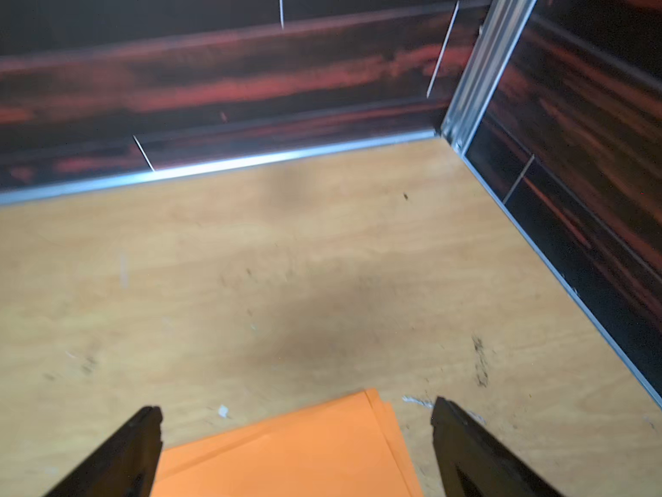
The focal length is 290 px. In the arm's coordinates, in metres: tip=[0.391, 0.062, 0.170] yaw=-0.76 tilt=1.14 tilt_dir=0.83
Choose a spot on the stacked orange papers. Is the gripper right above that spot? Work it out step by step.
Stacked orange papers: at (287, 464)
Going straight down, the gripper lands at: (300, 468)
Error right in the picture ~ -0.011 m
Error up in the picture ~ 0.002 m
Picture right, in the arm's axes = (cos(yaw), sin(yaw)) = (cos(-0.76), sin(-0.76)) = (0.725, -0.689)
Picture up, in the arm's axes = (-sin(yaw), cos(yaw)) = (0.689, 0.725)
Move = error right * picture right + error up * picture up = -0.011 * (0.725, -0.689) + 0.002 * (0.689, 0.725) = (-0.007, 0.009) m
Goal = tip + move = (0.391, 0.062) + (-0.007, 0.009) = (0.384, 0.071) m
Length of the move = sqrt((-0.007)**2 + 0.009**2) = 0.011 m
Lined up (within 0.02 m)? 0.011 < 0.02, so yes
